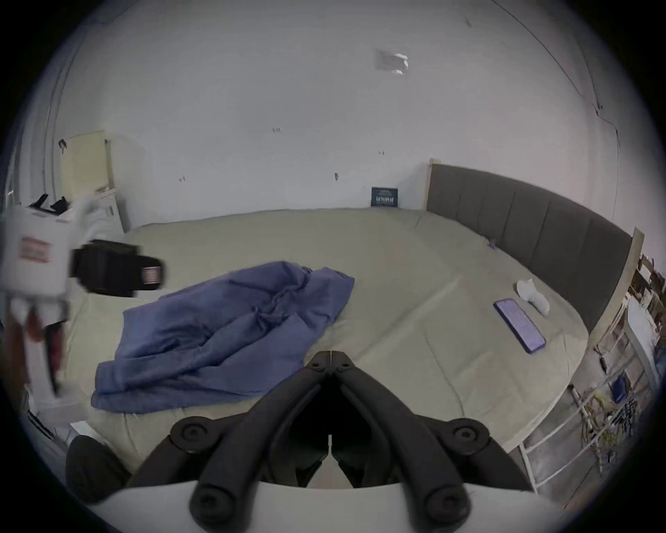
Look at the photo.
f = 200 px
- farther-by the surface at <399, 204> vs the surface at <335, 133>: 24.8 centimetres
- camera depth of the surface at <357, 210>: 105.6 centimetres
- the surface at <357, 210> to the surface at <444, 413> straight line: 100.4 centimetres
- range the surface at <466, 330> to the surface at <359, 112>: 116.1 centimetres
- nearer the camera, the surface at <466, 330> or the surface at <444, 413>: The surface at <444, 413>
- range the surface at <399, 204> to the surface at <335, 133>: 59.2 centimetres
